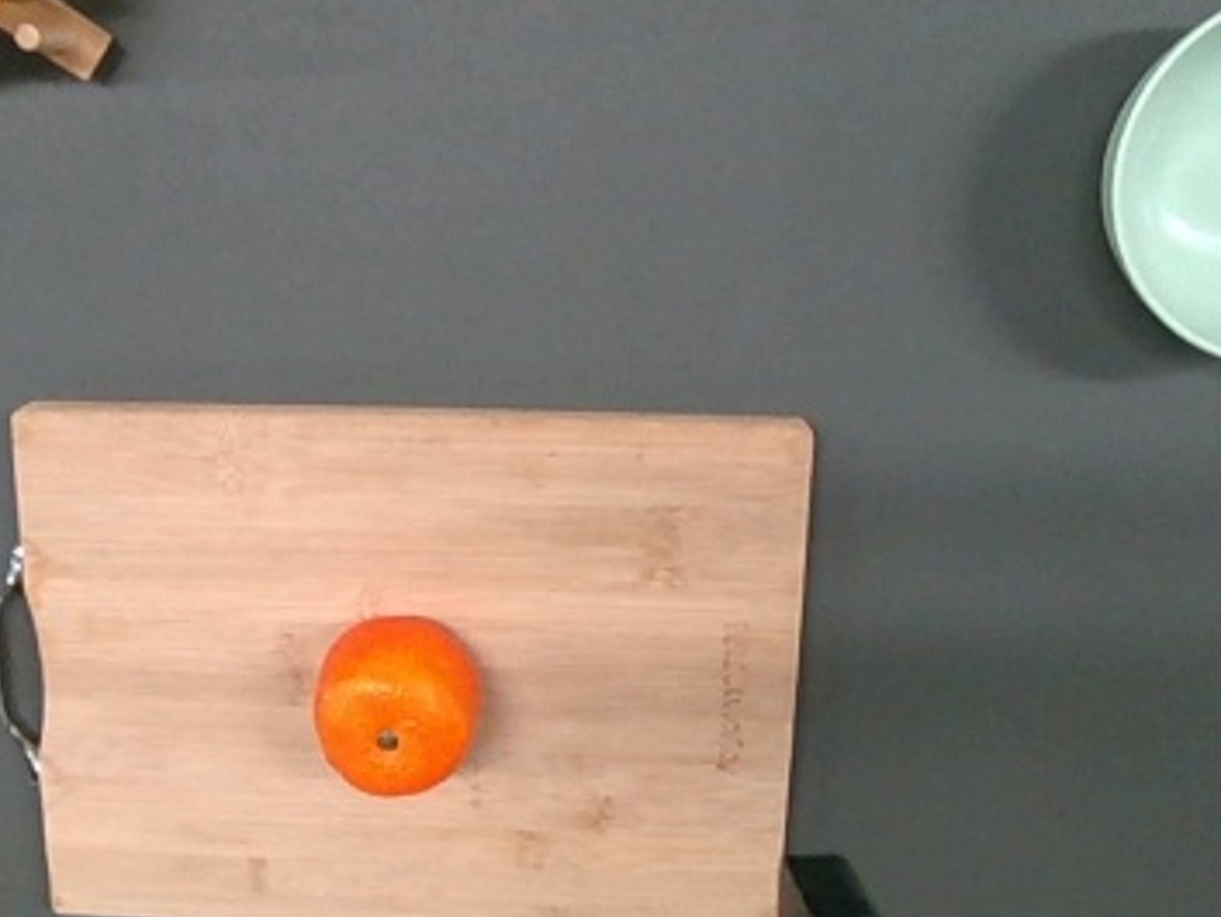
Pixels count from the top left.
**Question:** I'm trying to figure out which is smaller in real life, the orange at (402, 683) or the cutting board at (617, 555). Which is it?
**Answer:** The orange.

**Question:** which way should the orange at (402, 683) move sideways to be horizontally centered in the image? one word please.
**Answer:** Right.

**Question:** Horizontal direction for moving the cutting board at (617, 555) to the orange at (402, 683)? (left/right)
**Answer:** Left.

